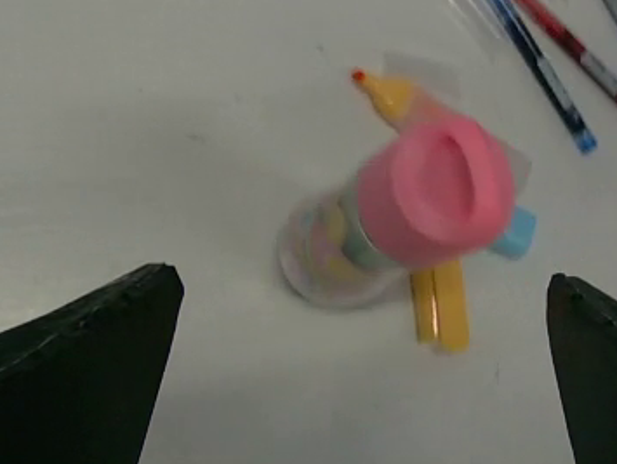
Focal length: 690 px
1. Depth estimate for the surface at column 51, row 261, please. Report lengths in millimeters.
The camera is 273 mm from the surface at column 51, row 261.
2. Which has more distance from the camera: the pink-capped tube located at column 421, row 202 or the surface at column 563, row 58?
The surface at column 563, row 58 is further away.
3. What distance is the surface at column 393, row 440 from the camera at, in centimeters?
Roughly 29.8 cm.
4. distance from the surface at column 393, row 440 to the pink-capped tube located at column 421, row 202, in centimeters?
14.6 cm
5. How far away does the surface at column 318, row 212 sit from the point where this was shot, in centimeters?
Estimated at 25.8 cm.
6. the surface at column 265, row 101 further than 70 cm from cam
no
